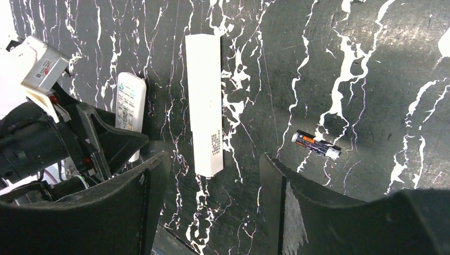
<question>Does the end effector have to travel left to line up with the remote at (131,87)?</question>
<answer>yes</answer>
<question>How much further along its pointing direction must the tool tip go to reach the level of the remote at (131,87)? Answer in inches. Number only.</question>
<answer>6.4</answer>
